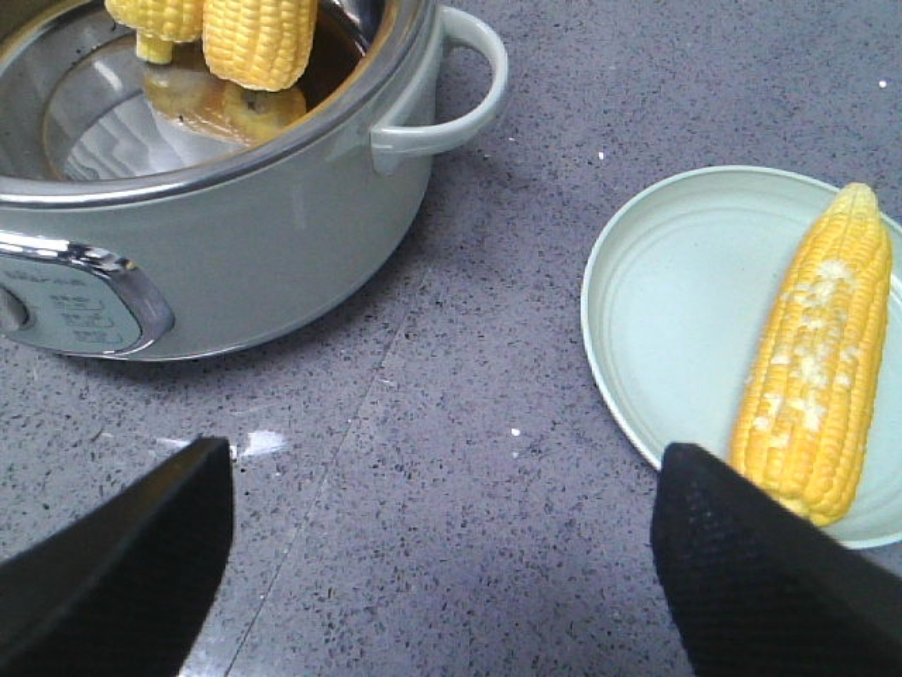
Which side of the photo is the pot at x=158, y=240 on, left or right? -> left
If you ran np.flipud on the photo, which side would the pot at x=158, y=240 appear on, right or left? -> left
